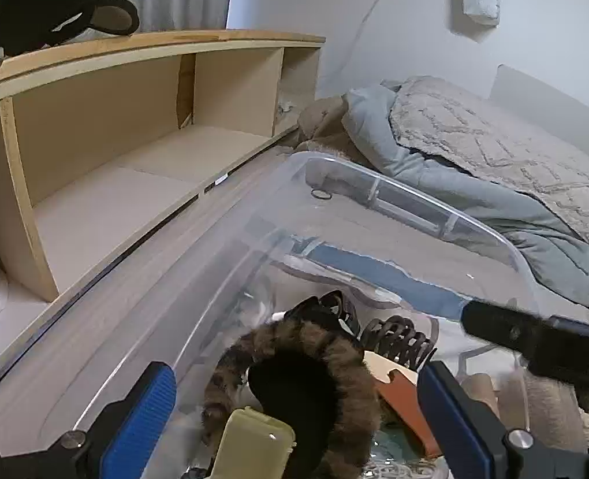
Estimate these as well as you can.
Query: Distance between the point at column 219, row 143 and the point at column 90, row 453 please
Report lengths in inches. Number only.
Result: 32.8
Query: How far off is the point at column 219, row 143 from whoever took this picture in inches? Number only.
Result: 32.9
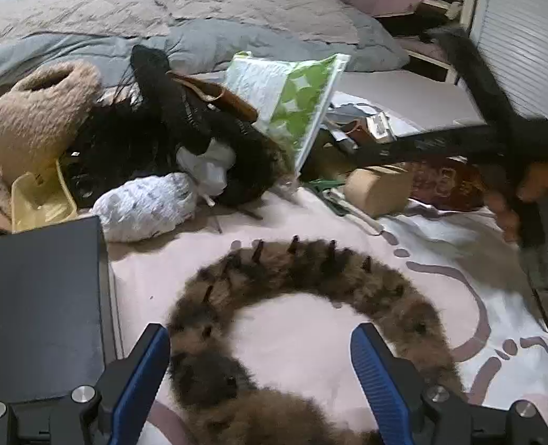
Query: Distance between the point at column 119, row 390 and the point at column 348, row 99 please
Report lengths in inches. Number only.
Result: 23.6
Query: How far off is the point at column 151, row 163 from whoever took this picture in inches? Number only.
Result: 10.1
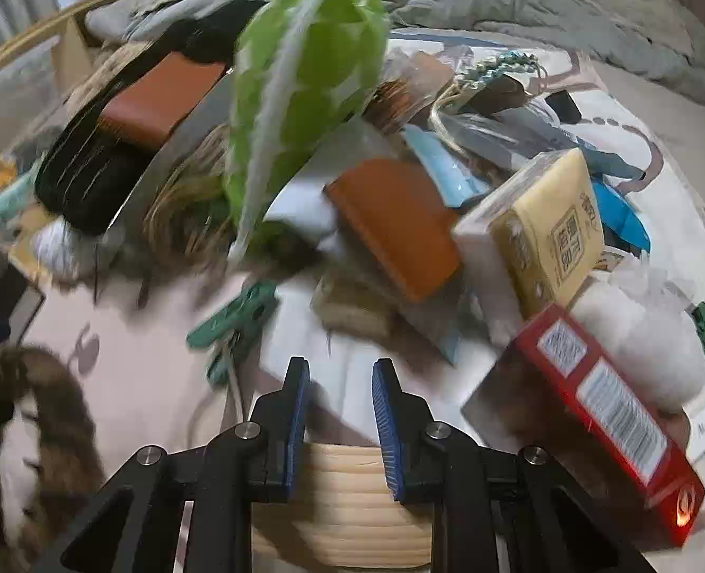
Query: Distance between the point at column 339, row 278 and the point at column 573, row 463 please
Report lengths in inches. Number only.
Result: 4.3
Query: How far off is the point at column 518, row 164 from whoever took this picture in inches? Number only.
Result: 4.7
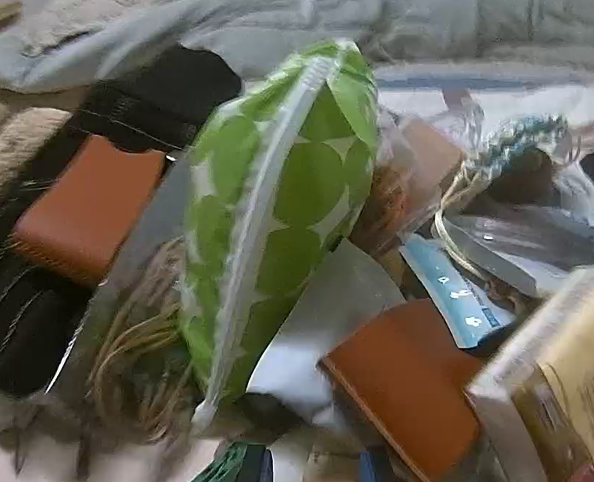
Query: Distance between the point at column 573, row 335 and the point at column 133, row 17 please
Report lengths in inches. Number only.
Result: 29.6
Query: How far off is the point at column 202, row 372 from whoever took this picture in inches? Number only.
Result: 6.6
